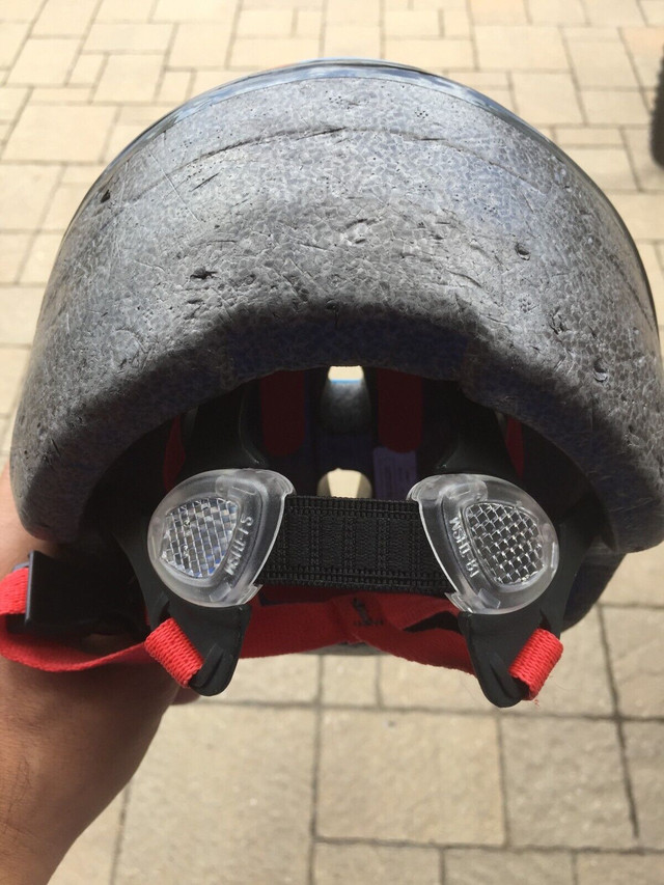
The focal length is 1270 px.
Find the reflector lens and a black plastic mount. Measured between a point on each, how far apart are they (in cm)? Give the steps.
Reflector lens: at (488, 541), depth ≈ 38.7 cm
Black plastic mount: at (524, 623), depth ≈ 39.4 cm
Offset in the image plane ≈ 2.9 cm
Depth offset = 39.4 − 38.7 = 0.7 cm
Distance = √(offset in the image plane² + depth offset²) = √(2.9² + 0.7²) = 3.0 cm
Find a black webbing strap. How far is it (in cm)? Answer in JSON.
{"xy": [354, 547], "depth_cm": 38.4}
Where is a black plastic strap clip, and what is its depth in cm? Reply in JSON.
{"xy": [74, 603], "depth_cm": 44.7}
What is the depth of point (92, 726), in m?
0.455
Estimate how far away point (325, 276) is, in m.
0.349
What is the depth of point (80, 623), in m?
0.448
